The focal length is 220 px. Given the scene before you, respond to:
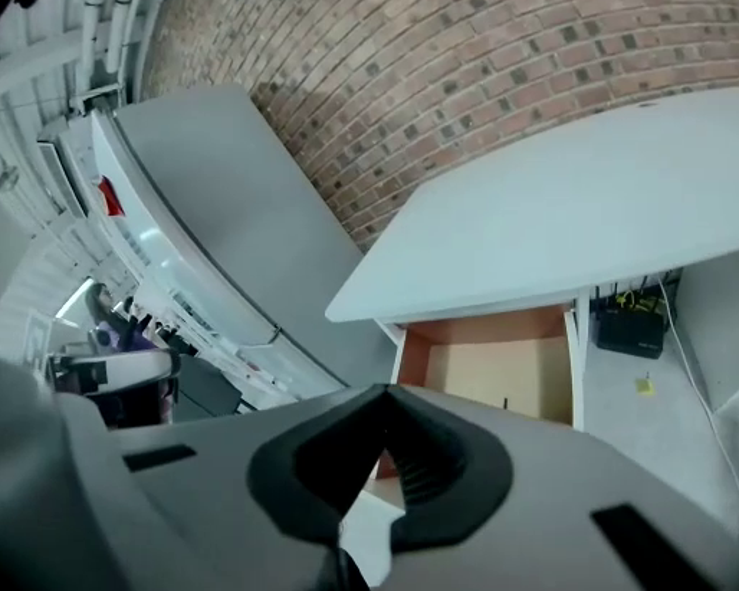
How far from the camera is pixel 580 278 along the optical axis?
0.128 meters

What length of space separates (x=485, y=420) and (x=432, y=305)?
0.533ft

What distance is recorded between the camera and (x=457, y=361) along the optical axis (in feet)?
1.364

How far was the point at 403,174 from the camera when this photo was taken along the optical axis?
70.2cm

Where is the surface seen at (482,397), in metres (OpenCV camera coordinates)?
(0.203, 0.190, 0.347)

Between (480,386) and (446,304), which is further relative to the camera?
(480,386)

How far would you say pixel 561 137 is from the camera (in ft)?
1.039

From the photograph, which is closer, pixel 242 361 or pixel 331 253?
pixel 331 253

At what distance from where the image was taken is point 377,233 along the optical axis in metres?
0.942

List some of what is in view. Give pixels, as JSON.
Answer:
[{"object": "red brick wall", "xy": [496, 33]}]

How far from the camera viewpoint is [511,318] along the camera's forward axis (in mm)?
290

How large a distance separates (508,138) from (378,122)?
1.389ft

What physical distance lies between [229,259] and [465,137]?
79.1cm

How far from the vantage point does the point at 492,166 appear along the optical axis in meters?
0.425

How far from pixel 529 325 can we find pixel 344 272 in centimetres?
69.6

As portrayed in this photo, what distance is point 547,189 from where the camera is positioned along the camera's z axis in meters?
0.230

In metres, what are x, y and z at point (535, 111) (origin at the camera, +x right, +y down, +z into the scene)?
(0.463, -0.515, 0.381)

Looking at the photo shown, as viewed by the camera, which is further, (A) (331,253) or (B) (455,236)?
(A) (331,253)
